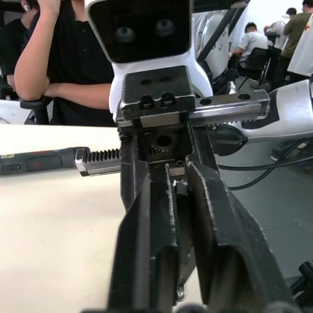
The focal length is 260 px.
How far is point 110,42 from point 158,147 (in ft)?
0.184

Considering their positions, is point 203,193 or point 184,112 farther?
point 184,112

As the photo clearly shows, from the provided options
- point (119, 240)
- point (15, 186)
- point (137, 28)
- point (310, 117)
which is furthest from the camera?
point (15, 186)

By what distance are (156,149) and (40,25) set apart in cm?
87.7

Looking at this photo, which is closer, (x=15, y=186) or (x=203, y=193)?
(x=203, y=193)

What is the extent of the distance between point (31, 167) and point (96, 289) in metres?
0.245

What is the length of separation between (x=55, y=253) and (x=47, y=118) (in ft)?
2.521

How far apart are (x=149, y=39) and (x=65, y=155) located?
0.378 metres

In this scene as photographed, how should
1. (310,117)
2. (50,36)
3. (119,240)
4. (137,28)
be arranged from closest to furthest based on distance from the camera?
(119,240) < (137,28) < (310,117) < (50,36)

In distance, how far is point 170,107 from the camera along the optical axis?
4.99 inches

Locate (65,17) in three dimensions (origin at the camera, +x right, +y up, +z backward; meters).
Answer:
(-0.305, 0.461, -0.840)

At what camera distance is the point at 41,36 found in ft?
2.694

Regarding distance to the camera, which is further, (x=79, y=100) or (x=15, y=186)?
(x=79, y=100)

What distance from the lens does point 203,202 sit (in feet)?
0.227

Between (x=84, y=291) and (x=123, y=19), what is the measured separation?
28.0 cm

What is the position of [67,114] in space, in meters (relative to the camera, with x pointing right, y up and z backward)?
(-0.346, 0.161, -0.989)

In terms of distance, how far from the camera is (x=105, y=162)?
6.26 inches

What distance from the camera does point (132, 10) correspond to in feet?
0.357

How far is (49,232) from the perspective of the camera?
0.345 metres

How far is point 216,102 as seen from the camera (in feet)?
0.445

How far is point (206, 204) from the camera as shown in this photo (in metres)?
0.067

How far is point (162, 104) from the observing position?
127mm

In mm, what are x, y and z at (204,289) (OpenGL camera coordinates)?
(13, -36, -69)
